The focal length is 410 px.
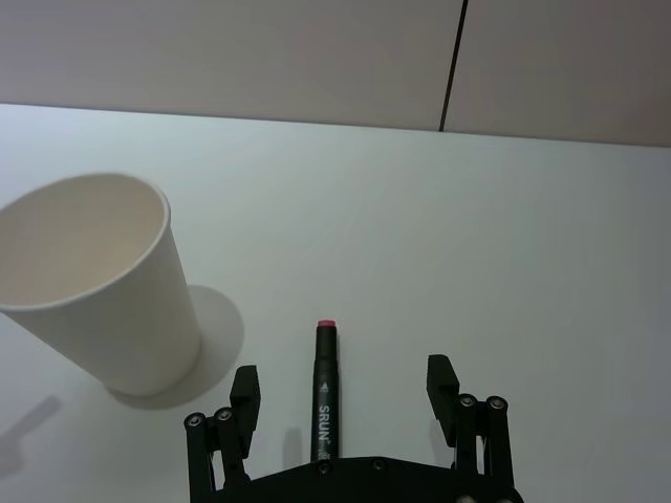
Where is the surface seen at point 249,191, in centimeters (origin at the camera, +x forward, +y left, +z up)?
(39.2, 8.0, 5.8)

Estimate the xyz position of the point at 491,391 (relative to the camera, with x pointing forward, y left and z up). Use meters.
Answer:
(0.263, -0.101, -0.089)

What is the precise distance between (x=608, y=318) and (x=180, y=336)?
0.29m

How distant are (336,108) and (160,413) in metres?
0.34

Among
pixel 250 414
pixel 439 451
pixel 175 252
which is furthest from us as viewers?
pixel 439 451

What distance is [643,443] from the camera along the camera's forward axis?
0.24 m

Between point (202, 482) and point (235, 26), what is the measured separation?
405 millimetres

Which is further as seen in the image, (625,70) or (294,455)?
(625,70)

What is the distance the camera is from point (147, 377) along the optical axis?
241 millimetres

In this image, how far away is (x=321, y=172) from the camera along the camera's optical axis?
1.339 feet

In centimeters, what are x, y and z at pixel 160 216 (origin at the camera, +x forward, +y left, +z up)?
(21.6, 9.0, 1.9)

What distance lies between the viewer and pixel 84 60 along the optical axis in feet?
1.48

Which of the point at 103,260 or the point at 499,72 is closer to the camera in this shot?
the point at 103,260

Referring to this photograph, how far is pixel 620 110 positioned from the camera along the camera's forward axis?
40.5cm

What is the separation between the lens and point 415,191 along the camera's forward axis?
15.24 inches

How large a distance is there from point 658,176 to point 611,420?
266 mm

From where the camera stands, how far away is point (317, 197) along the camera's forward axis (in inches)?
15.15

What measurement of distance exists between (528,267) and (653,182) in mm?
176

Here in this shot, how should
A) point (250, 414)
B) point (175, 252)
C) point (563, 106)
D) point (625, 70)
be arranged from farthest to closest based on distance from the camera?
point (563, 106) → point (625, 70) → point (175, 252) → point (250, 414)

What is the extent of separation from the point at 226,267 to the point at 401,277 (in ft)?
0.46

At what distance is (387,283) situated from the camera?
32.1 cm

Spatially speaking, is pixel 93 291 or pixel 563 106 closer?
pixel 93 291

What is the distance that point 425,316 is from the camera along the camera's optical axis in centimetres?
30.1
